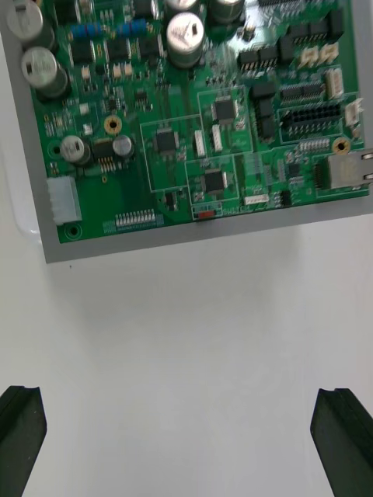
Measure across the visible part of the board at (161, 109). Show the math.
True size ≈ 17.1 cm
Endpoints: (38, 123), (358, 89)
Apparent size = √((358 - 38)² + (123 - 89)²) = 322 px
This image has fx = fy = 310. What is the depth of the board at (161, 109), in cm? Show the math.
Depth = focal length × true size / apparent size = 310 × 17.1 / 322 = 16.5 cm
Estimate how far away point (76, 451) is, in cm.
33.9
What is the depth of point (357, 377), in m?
0.32
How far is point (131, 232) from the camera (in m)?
0.17
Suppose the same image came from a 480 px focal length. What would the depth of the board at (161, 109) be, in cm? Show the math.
Depth = focal length × true size / apparent size = 480 × 17.1 / 322 = 25.5 cm
